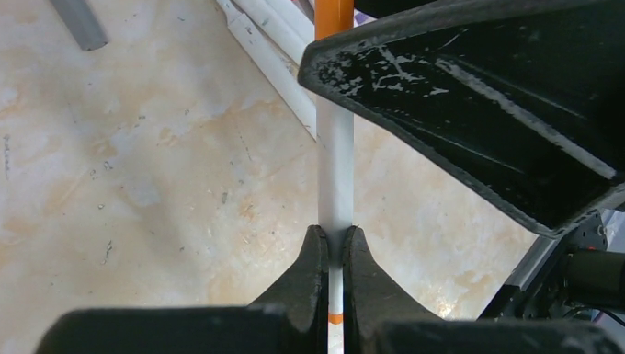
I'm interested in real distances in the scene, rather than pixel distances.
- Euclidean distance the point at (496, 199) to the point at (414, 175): 0.202 metres.
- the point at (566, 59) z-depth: 0.080 metres.
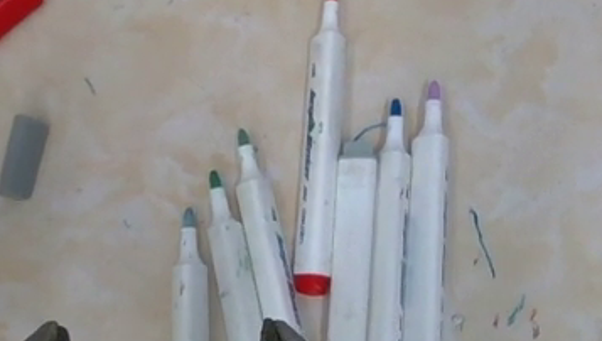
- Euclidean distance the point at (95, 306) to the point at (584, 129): 0.183 metres.
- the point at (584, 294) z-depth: 0.261 metres.
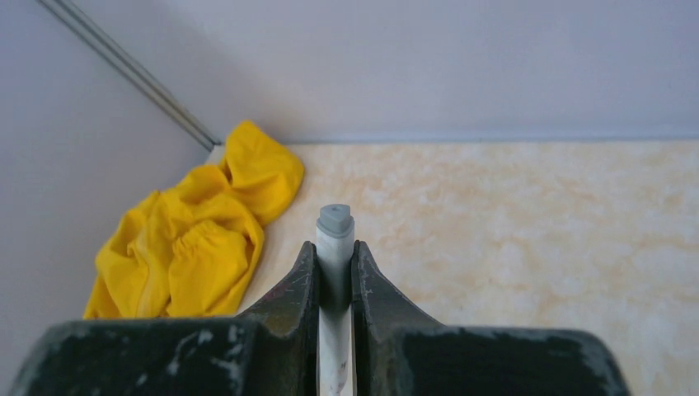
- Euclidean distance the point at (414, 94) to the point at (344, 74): 0.108 metres.
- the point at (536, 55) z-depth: 0.392 metres.
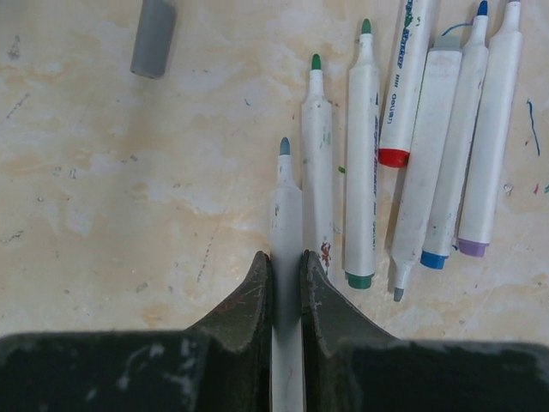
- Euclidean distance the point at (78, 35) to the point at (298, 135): 0.103 metres.
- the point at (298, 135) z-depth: 0.161 metres.
